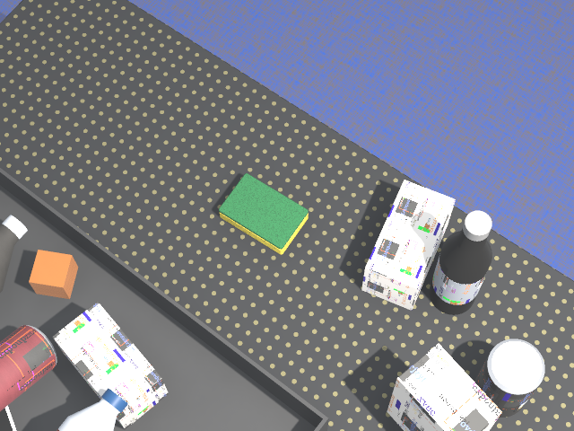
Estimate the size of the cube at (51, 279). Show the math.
Physical size ≈ 5.8 cm
Edges: (49, 296), (57, 252)
Size in the image = √((57 − 49)² + (296 − 252)²) = 45 px
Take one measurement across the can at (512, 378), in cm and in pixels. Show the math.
Physical size ≈ 6.4 cm
Edges: (487, 359), (532, 394)
Size in the image = √((532 − 487)² + (394 − 359)²) = 57 px
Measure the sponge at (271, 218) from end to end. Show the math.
Physical size ≈ 10.4 cm
Edges: (230, 193), (296, 233)
Size in the image = √((296 − 230)² + (233 − 193)²) = 77 px
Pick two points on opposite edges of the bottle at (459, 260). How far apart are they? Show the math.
Physical size ≈ 5.7 cm
Edges: (440, 253), (486, 271)
Size in the image = √((486 − 440)² + (271 − 253)²) = 49 px
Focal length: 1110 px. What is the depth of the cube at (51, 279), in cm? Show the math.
Distance from the camera = focal length × physical size ÷ size in the image = 1110 × 5.8 ÷ 45 = 143.1 cm
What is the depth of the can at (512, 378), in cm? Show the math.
Distance from the camera = focal length × physical size ÷ size in the image = 1110 × 6.4 ÷ 57 = 124.6 cm
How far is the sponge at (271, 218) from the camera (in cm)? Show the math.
Distance from the camera = focal length × physical size ÷ size in the image = 1110 × 10.4 ÷ 77 = 149.9 cm
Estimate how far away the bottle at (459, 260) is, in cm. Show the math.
Distance from the camera = focal length × physical size ÷ size in the image = 1110 × 5.7 ÷ 49 = 129.1 cm
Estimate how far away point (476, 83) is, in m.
2.65
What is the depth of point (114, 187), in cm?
150.3
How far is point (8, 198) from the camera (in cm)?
149.5
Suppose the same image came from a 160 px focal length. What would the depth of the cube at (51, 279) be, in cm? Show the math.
Distance from the camera = focal length × physical size ÷ size in the image = 160 × 5.8 ÷ 45 = 20.6 cm
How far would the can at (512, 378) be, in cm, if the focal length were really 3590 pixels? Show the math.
Distance from the camera = focal length × physical size ÷ size in the image = 3590 × 6.4 ÷ 57 = 403.1 cm
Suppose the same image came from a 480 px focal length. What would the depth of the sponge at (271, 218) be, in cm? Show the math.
Distance from the camera = focal length × physical size ÷ size in the image = 480 × 10.4 ÷ 77 = 64.8 cm
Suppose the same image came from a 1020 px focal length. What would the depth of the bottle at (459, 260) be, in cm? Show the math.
Distance from the camera = focal length × physical size ÷ size in the image = 1020 × 5.7 ÷ 49 = 118.7 cm
